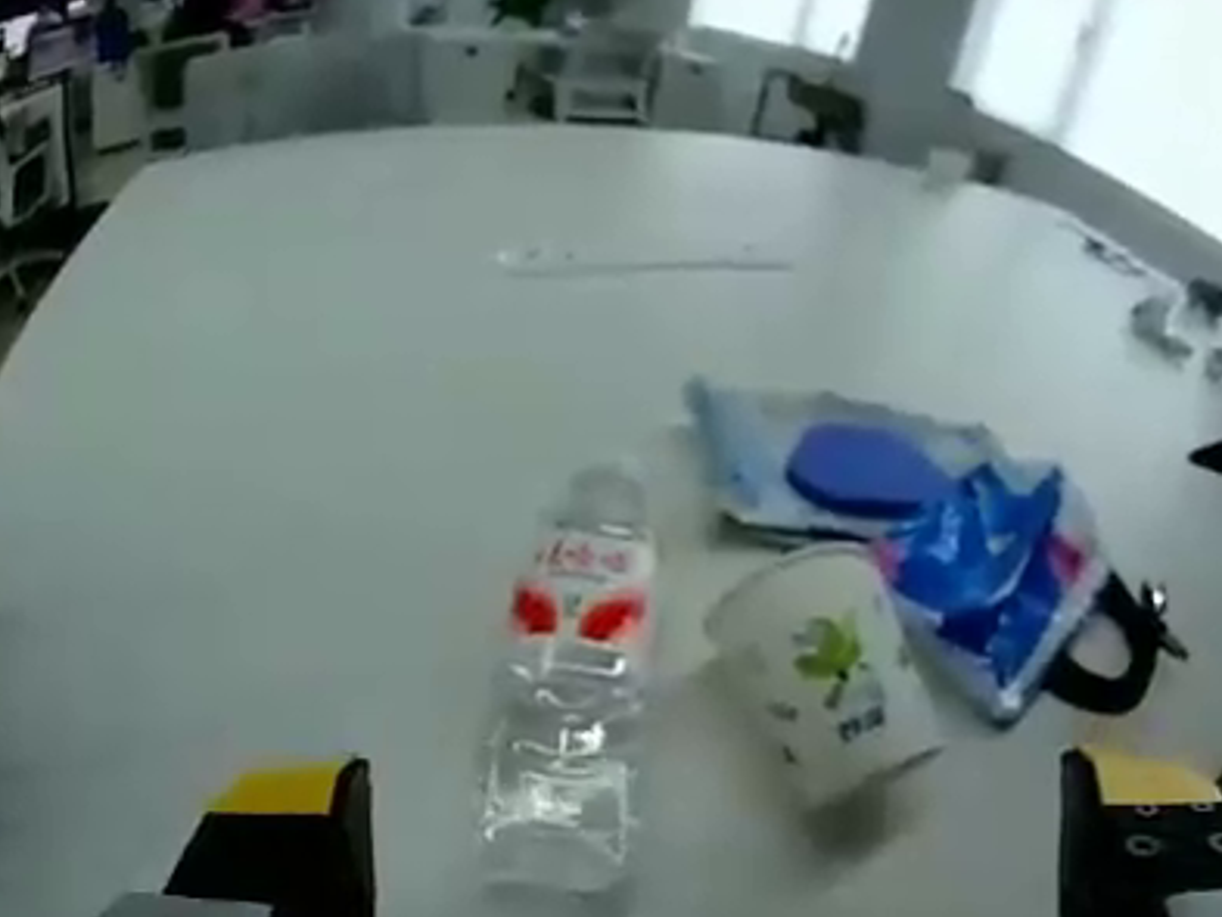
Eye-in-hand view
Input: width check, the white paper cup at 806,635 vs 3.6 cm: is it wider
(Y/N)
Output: Y
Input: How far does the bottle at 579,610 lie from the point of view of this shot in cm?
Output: 20.6 cm
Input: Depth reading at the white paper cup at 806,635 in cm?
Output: 21.7 cm
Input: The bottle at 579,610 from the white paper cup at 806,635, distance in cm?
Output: 7.6 cm
